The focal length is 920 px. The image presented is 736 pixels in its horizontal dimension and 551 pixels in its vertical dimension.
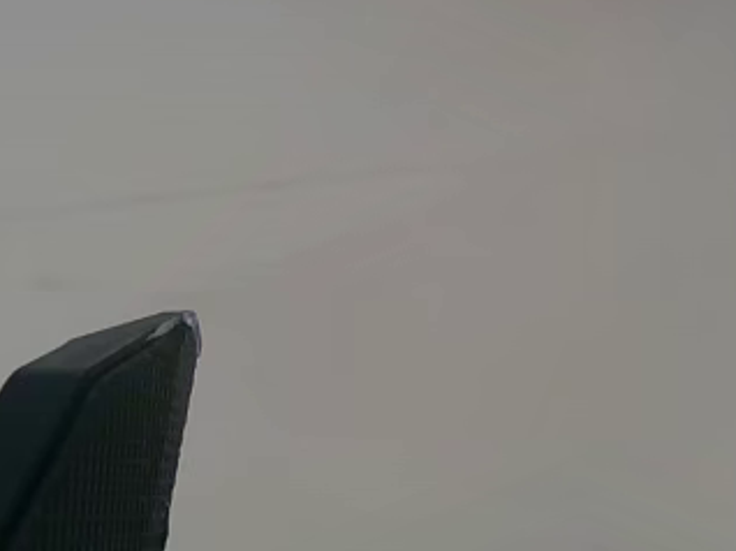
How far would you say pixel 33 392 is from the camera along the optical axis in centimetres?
7.6

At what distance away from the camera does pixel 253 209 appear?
282 millimetres

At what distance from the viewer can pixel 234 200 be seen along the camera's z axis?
0.287m

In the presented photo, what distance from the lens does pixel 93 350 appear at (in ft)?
0.285

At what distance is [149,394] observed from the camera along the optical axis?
89 mm

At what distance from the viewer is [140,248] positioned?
10.69 inches

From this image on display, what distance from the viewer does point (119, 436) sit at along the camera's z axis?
81mm

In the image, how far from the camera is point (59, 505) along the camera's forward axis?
7.0cm

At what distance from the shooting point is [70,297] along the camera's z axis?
25.6 cm
